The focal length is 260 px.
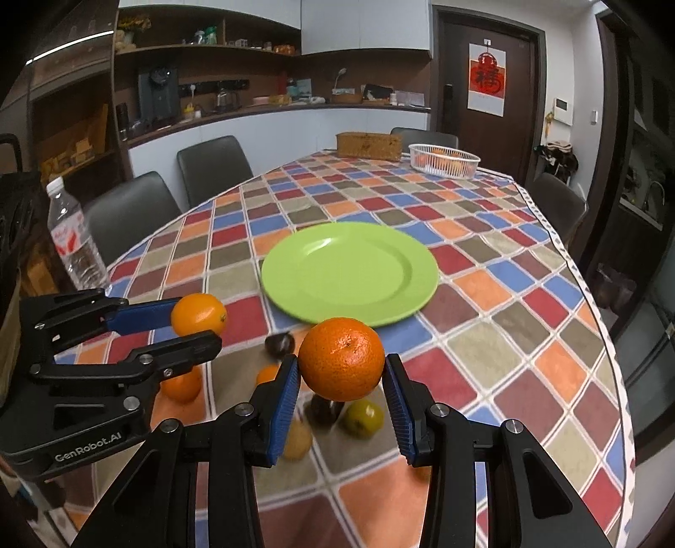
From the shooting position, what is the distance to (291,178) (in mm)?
707

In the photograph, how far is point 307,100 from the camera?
1793mm

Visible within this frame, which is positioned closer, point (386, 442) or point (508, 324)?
point (386, 442)

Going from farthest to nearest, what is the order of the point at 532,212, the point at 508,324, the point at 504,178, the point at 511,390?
the point at 504,178 → the point at 532,212 → the point at 508,324 → the point at 511,390

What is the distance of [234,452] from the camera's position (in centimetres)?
5.6

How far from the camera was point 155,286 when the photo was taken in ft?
1.064

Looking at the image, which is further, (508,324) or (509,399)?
(508,324)

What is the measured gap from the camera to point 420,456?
2.49 inches

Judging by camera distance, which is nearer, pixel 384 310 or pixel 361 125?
pixel 384 310

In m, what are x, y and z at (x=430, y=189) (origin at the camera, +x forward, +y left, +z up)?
(0.623, -0.234, 0.267)

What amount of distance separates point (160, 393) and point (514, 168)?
2662mm

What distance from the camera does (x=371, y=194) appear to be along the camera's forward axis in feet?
1.885

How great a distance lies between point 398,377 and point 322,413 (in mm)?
102

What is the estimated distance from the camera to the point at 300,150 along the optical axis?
5.687ft

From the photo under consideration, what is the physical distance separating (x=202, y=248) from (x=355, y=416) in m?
0.380

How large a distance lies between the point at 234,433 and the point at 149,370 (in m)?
0.052

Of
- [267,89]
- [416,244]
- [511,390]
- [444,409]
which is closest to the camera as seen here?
[444,409]

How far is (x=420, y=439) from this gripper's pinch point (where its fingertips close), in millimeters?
66

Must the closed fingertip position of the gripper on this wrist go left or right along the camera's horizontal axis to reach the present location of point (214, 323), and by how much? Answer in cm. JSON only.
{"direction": "left", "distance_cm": 7.3}

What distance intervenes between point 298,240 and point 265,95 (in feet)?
7.068

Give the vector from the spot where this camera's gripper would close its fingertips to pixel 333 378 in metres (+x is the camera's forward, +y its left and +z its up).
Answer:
(-0.022, 0.005, -0.001)

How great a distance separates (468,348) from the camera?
0.238 m

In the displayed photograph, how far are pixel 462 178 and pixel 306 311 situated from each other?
0.750m

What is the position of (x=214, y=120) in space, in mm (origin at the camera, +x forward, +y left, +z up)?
(977, 630, 848)

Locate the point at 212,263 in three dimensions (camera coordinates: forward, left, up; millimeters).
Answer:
(363, 197, 41)

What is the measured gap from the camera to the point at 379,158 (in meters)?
0.904

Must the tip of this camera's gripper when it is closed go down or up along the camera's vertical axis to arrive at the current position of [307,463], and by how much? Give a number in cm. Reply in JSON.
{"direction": "down", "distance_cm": 9.0}
